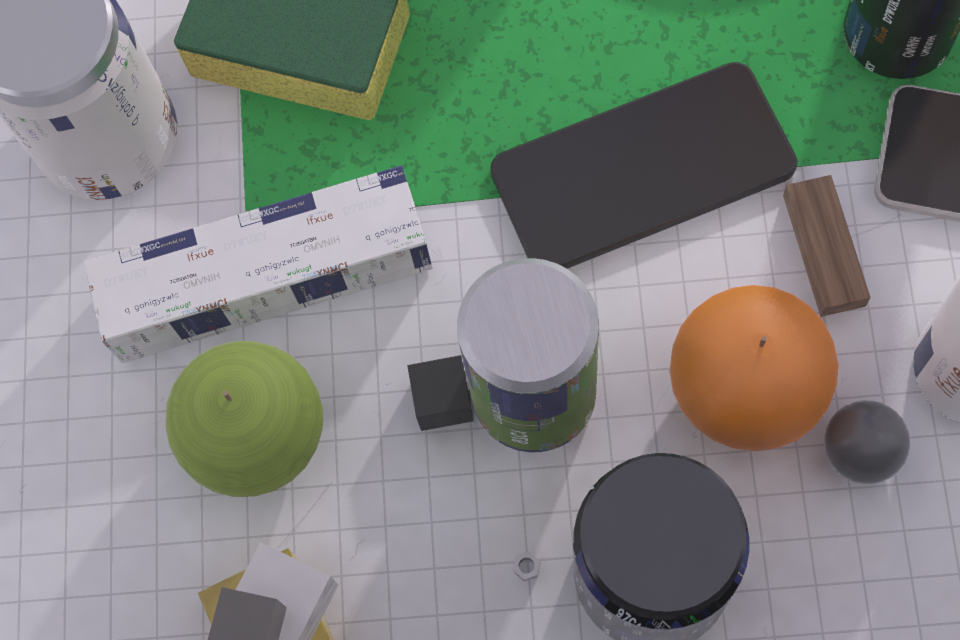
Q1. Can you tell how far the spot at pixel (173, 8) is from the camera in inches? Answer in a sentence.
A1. From where the picture was taken, the spot at pixel (173, 8) is about 36.6 in away.

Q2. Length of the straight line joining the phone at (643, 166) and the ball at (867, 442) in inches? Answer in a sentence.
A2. As the crow flies, the phone at (643, 166) to the ball at (867, 442) is 7.8 in.

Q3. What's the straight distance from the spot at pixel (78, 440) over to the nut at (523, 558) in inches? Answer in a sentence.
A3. The distance of the spot at pixel (78, 440) from the nut at (523, 558) is about 9.8 in.

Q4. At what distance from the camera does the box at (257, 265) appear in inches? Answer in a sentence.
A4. Looking through the camera, the box at (257, 265) is about 32.7 in away.

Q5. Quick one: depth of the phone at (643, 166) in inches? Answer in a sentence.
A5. The image puts the phone at (643, 166) at a depth of 34.2 in.

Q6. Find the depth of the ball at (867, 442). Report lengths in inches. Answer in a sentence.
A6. The estimated depth of the ball at (867, 442) from the camera is 30.7 in.

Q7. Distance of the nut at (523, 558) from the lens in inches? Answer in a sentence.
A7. The camera's distance to the nut at (523, 558) comes out to 31.8 in.

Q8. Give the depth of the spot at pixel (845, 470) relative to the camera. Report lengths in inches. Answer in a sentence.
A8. The estimated depth of the spot at pixel (845, 470) from the camera is 31.1 in.

